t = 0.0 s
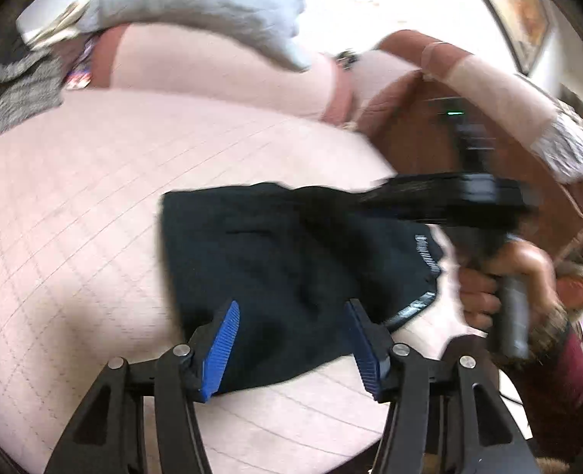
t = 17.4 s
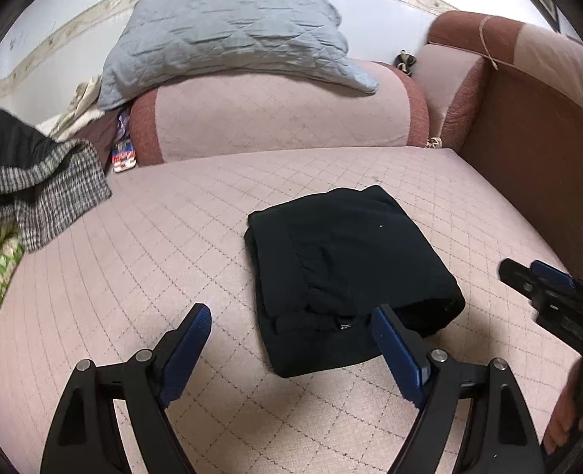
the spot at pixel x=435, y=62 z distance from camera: 0.509 m
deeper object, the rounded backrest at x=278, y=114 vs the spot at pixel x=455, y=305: The rounded backrest at x=278, y=114
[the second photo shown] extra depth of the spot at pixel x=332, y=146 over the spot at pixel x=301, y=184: 0.159 m
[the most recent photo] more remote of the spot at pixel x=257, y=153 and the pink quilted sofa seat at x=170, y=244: The spot at pixel x=257, y=153
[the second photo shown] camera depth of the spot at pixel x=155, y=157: 0.468 m
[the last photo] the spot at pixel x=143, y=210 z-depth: 0.329 m
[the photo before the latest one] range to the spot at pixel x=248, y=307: 0.172 m
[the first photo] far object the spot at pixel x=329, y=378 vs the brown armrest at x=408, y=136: The brown armrest at x=408, y=136
